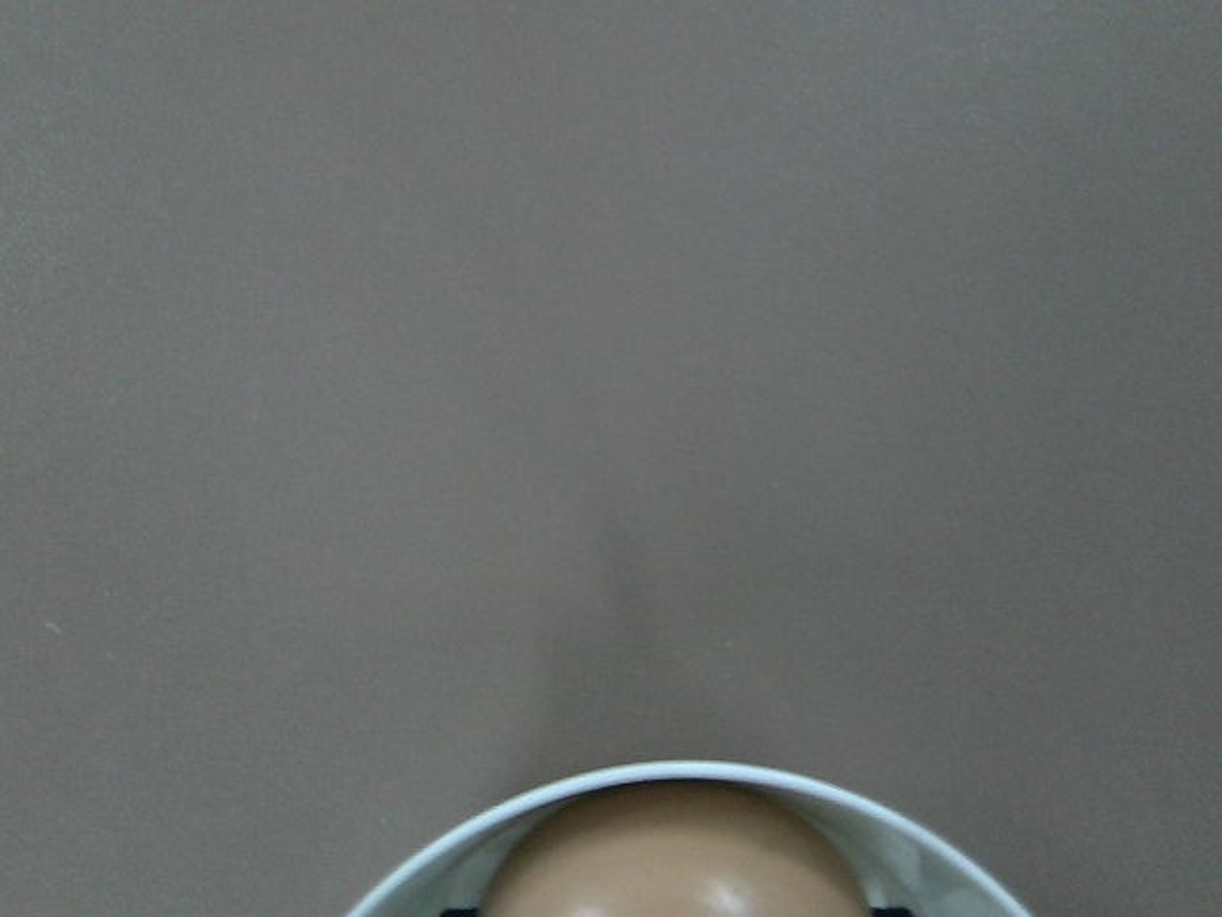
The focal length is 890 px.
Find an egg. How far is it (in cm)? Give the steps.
Pixel: (669, 849)
Endpoints: (514, 849), (835, 849)
Size in the image = 835 − 514 = 321 px
Actual size ≈ 5.1 cm
Distance = focal length × actual size / size in the image = 890 × 5.1 / 321 = 14.1 cm
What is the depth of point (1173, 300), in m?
0.17
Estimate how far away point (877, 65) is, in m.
0.18
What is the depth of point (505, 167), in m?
0.17
